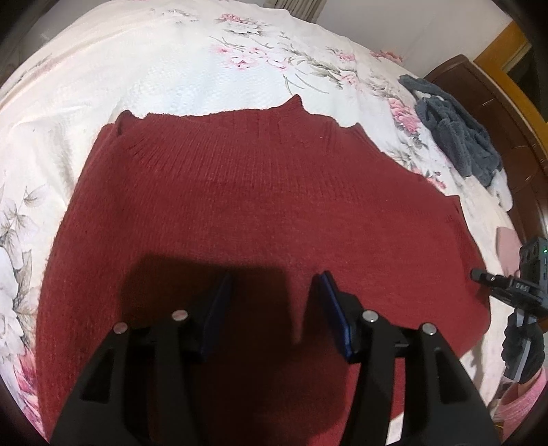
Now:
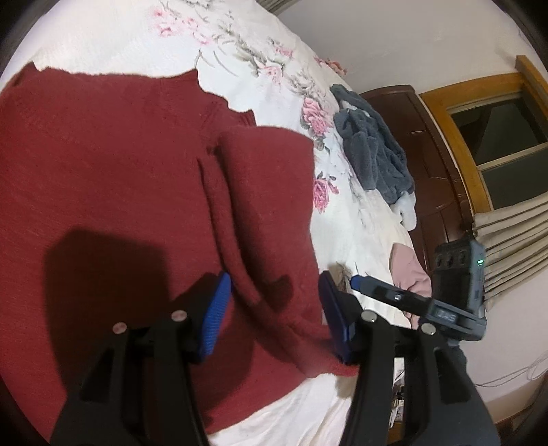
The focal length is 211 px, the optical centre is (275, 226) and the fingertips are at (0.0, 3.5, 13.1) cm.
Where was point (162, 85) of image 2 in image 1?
[276, 115]
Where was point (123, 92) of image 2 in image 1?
[244, 127]
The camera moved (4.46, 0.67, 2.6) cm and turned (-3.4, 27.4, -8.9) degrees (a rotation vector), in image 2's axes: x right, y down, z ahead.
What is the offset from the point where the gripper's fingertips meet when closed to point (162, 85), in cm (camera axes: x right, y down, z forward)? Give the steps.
Same point in image 1: (276, 115)
Lens distortion: too large to triangulate
Depth ≈ 16.4 cm
Right of the camera ≈ -12.2 cm
Down from the camera ≈ -15.0 cm
From the fingertips = (right, down, depth) - fingertips = (-12.2, -15.0, 16.4) - (0.0, 3.5, 13.1) = (-12.2, -18.5, 3.3) cm
Would closing now pinch that exact spot? no
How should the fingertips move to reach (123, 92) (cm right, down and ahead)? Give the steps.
Same point in image 1: (244, 127)
Lens distortion: too large to triangulate
Depth ≈ 12.7 cm
Right of the camera ≈ -14.3 cm
Down from the camera ≈ -12.5 cm
From the fingertips = (right, down, depth) - fingertips = (-14.3, -12.5, 12.7) - (0.0, 3.5, 13.1) = (-14.3, -16.0, -0.4) cm
Would closing now pinch that exact spot? no
